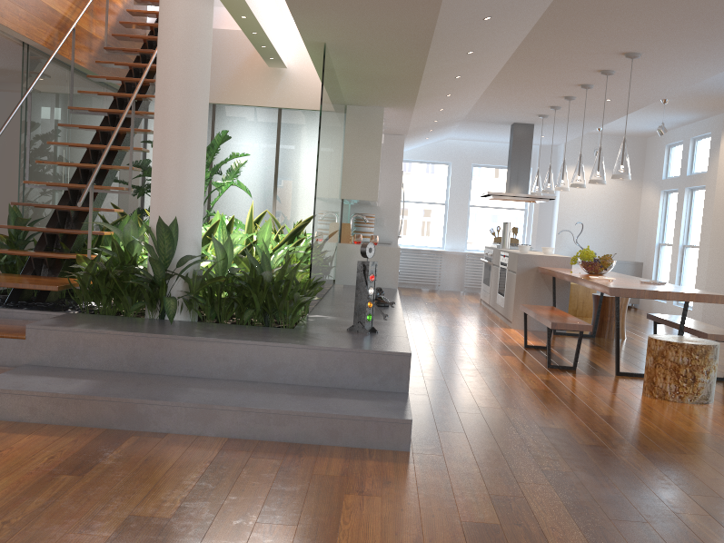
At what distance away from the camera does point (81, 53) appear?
23.8ft

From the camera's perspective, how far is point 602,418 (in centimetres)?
472

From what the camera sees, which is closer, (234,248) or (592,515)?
(592,515)

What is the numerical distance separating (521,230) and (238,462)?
1094 centimetres

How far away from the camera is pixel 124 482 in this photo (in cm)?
304

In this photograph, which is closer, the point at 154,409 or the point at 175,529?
the point at 175,529

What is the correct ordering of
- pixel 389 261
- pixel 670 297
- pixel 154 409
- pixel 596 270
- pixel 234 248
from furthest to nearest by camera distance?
pixel 389 261
pixel 596 270
pixel 670 297
pixel 234 248
pixel 154 409

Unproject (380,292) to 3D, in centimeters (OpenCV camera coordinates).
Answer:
(15, 18, 667)

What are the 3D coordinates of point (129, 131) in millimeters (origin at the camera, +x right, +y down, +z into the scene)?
(-1906, -1149, 6633)

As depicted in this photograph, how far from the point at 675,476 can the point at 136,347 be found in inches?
110

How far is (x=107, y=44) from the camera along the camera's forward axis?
7910mm

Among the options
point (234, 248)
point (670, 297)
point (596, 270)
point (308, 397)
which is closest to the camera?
point (308, 397)

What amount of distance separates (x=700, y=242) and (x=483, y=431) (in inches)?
290

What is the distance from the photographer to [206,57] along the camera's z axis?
497cm

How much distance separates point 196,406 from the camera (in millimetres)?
3748

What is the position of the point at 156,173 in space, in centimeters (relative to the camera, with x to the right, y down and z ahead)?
(-126, -60, 496)

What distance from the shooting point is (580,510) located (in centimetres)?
308

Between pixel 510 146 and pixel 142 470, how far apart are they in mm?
8724

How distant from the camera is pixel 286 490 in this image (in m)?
3.08

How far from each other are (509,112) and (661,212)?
359 centimetres

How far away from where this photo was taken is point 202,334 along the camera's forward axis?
4439mm

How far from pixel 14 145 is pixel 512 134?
20.6 ft

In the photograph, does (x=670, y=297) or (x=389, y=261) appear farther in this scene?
(x=389, y=261)
